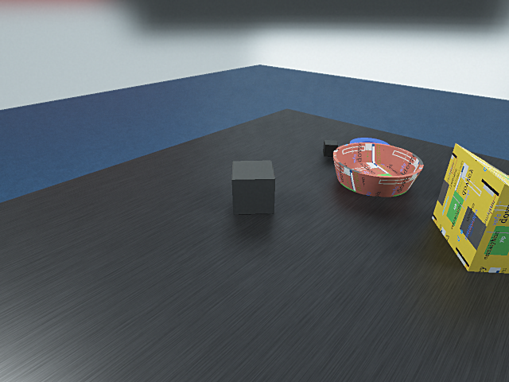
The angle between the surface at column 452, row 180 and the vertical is 0 degrees.
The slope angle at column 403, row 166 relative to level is 72 degrees.
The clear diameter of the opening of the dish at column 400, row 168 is 12.1 centimeters.
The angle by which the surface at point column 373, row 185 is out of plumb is 16 degrees.
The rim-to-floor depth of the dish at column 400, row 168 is 3.1 centimeters.
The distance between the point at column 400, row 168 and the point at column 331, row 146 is 12.1 centimeters.
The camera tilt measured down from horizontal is 29 degrees.
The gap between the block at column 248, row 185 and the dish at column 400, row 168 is 10.2 centimeters.
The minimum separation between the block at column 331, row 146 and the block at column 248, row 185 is 16.9 centimeters.
